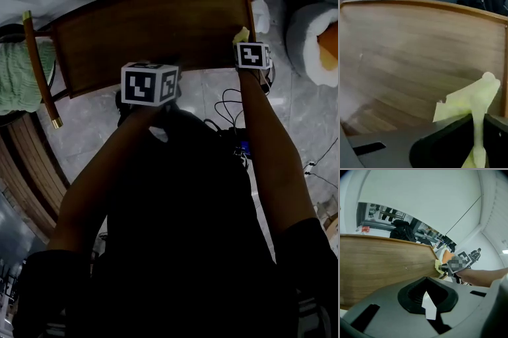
Looking at pixel (407, 117) and pixel (411, 18), what sits nearer the lens is pixel (407, 117).
Pixel (439, 20) and the pale yellow cloth at (472, 96) differ in depth, and the closer of them is the pale yellow cloth at (472, 96).
The camera is separated from pixel (441, 9) by 0.20 m.
Going straight from pixel (471, 71) to pixel (439, 20) covers 0.13 m.
The scene depth at pixel (452, 29) is 0.17 m.
The Euclidean distance from the pale yellow cloth at (472, 96) to pixel (441, 9) measures 0.20 m.
Relative to the camera, pixel (478, 50) sits at a depth of 0.14 m.
Going straight from pixel (478, 50) to pixel (411, 18) covers 0.16 m.
